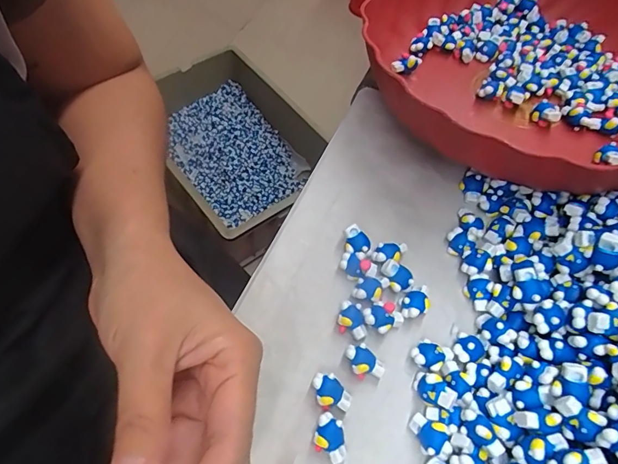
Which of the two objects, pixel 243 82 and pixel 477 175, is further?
pixel 243 82

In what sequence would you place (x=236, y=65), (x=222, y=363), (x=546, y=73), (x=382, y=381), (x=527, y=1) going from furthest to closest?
(x=236, y=65) → (x=527, y=1) → (x=546, y=73) → (x=382, y=381) → (x=222, y=363)

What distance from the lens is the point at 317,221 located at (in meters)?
0.274

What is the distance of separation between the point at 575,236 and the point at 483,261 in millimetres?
48

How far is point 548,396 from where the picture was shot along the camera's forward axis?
0.204 metres

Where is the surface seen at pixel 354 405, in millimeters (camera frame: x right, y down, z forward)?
(23, 88, 218)

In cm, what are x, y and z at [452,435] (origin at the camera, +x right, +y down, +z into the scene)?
(6.8, 9.7, 20.6)

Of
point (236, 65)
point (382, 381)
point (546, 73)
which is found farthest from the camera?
point (236, 65)

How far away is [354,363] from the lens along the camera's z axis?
0.221 meters

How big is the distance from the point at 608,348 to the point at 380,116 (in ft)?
0.665

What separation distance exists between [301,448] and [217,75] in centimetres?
121.7

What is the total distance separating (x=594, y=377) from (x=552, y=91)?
21.3 centimetres

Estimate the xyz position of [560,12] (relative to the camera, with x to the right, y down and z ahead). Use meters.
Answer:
(0.219, -0.192, 0.380)

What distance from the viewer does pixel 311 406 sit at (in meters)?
0.217

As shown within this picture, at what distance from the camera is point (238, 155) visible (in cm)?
115.3

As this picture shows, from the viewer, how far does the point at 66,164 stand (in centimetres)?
22.2

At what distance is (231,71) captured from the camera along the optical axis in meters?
1.223

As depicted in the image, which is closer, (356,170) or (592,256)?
(592,256)

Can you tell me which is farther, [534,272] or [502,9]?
[502,9]

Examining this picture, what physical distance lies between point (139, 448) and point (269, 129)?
3.754 feet

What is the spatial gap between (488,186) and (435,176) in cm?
3.6

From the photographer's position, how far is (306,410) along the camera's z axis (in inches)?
8.54

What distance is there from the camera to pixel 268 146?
47.05 inches
